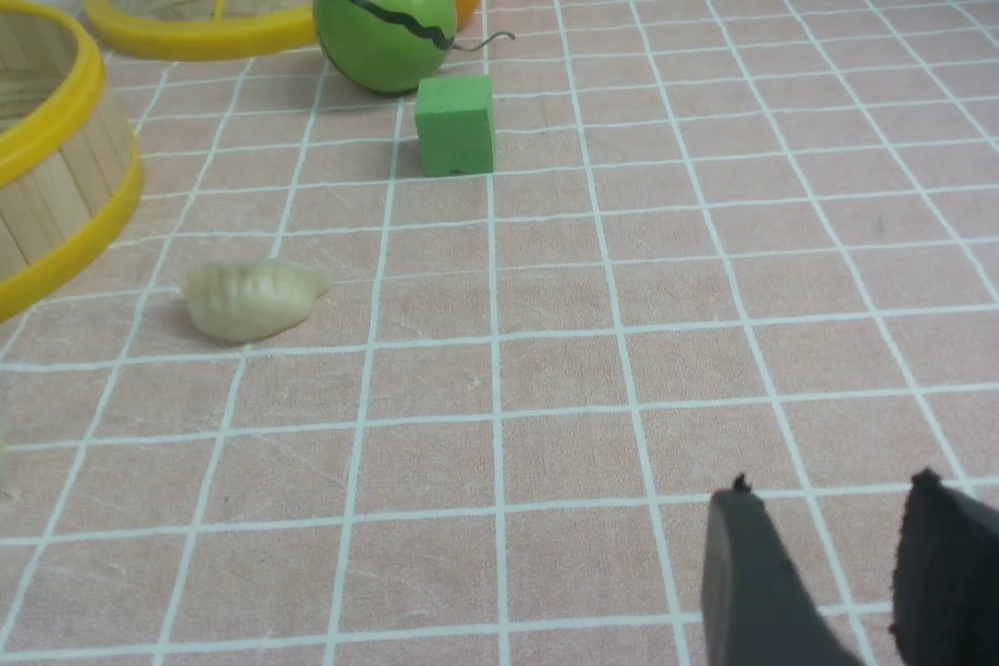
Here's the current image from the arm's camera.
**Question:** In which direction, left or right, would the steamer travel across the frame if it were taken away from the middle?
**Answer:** left

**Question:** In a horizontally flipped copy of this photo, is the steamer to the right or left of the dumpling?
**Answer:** right

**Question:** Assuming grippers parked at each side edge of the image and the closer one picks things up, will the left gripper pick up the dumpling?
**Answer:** yes

